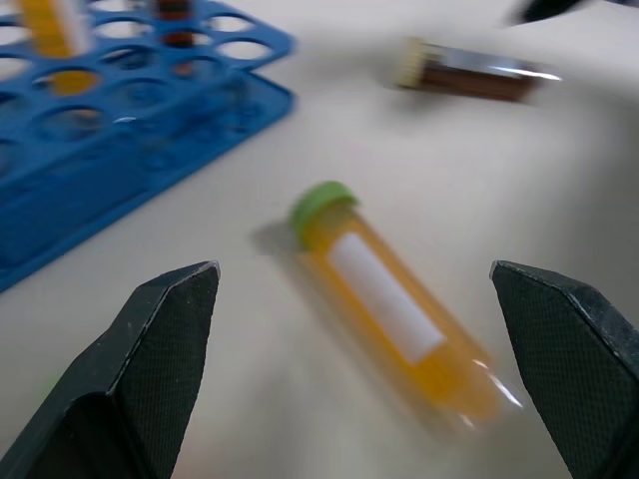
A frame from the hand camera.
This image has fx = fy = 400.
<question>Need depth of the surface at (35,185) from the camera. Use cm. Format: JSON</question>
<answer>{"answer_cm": 16.0}</answer>
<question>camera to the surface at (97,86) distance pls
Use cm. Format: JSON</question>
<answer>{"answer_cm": 19.0}</answer>
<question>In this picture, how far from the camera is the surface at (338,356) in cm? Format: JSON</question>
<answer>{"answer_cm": 15.7}</answer>
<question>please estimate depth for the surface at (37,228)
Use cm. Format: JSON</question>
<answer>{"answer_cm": 16.9}</answer>
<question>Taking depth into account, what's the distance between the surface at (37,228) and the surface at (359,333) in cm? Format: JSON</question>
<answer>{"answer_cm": 14.5}</answer>
